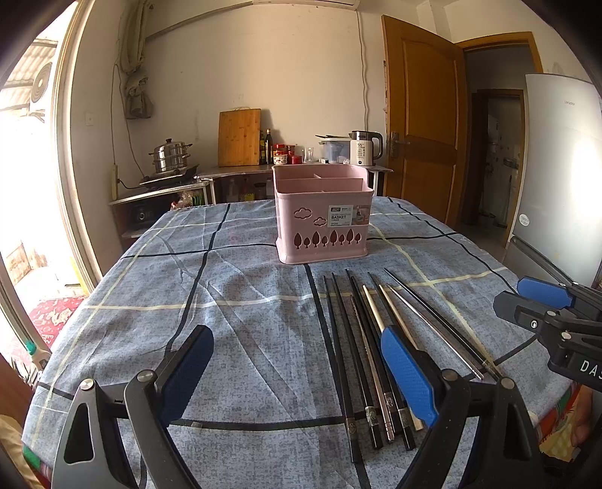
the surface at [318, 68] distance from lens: 1.29 m
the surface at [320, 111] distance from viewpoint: 1.47 m
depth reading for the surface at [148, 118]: 1.26 m
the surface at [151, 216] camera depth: 1.33 m
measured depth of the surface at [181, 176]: 1.18 m
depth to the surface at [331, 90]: 1.39 m
